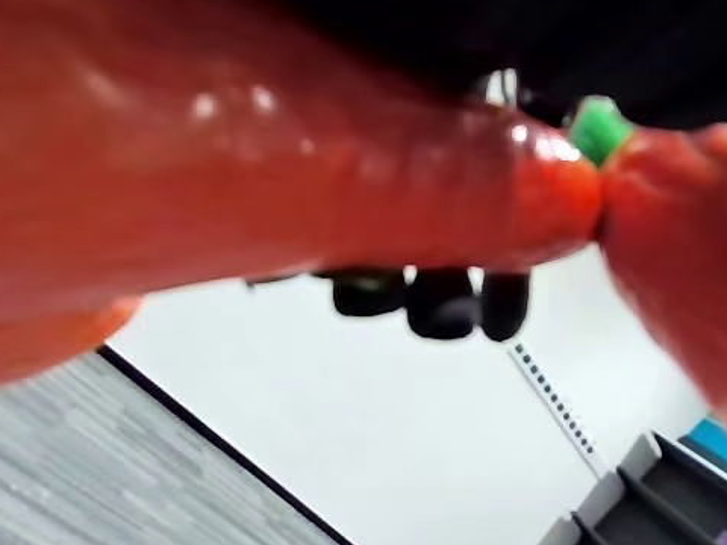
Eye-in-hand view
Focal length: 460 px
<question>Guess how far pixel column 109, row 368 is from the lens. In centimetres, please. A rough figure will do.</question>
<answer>118 centimetres</answer>
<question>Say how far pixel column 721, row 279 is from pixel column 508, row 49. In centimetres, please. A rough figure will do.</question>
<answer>7 centimetres</answer>
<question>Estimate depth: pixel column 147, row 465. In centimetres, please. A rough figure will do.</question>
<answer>106 centimetres</answer>
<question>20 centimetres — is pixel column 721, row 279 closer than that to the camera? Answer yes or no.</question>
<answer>Yes</answer>
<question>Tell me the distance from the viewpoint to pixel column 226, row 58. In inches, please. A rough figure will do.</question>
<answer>2 inches</answer>
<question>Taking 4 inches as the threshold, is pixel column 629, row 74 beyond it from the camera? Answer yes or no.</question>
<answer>No</answer>
